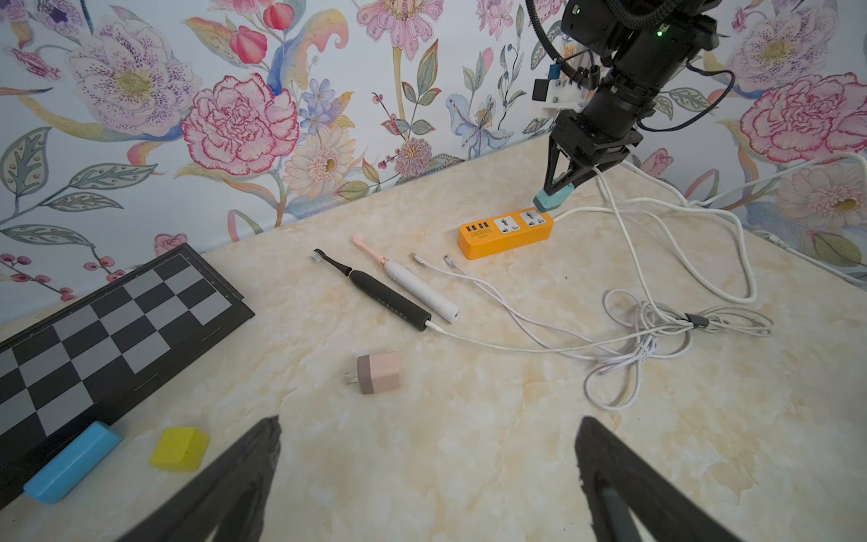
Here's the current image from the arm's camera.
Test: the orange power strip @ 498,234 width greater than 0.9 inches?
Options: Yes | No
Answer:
Yes
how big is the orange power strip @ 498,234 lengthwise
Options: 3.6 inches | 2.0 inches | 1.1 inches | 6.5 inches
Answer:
6.5 inches
